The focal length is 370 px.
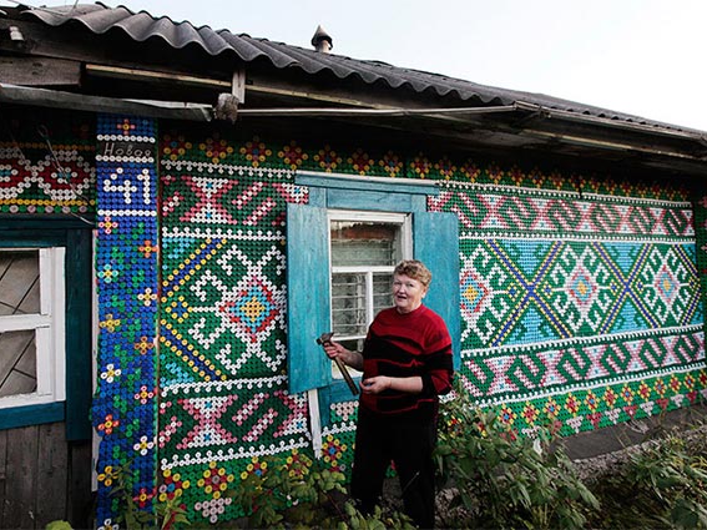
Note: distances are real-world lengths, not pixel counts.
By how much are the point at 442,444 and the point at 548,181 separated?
332cm

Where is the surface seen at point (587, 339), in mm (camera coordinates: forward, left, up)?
(4397, -2724, -870)

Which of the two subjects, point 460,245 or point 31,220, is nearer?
point 31,220

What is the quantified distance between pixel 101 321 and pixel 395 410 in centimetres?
193

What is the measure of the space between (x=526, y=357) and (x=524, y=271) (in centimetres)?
93

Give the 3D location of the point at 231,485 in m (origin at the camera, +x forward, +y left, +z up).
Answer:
(2.81, 0.93, -1.67)

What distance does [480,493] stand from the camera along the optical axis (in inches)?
99.6

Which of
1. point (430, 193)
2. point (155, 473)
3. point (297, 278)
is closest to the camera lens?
point (155, 473)

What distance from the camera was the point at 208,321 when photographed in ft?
9.39

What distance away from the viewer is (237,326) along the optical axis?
2.95 metres

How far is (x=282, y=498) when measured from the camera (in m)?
2.15

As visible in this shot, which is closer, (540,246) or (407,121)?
(407,121)

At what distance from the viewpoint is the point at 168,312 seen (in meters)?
2.75

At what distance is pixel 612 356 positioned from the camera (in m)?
4.51

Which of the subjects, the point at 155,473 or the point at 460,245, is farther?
the point at 460,245

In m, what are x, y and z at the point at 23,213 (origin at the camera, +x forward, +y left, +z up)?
(2.44, 2.20, 0.34)

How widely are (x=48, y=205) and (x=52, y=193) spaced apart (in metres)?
0.08

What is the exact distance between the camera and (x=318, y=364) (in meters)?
3.06

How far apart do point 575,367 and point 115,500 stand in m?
4.49

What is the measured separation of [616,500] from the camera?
3.18 m

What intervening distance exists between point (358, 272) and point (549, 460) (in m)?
2.01

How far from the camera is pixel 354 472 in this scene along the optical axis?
2446 millimetres

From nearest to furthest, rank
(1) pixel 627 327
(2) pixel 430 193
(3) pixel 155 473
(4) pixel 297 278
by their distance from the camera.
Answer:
(3) pixel 155 473 < (4) pixel 297 278 < (2) pixel 430 193 < (1) pixel 627 327
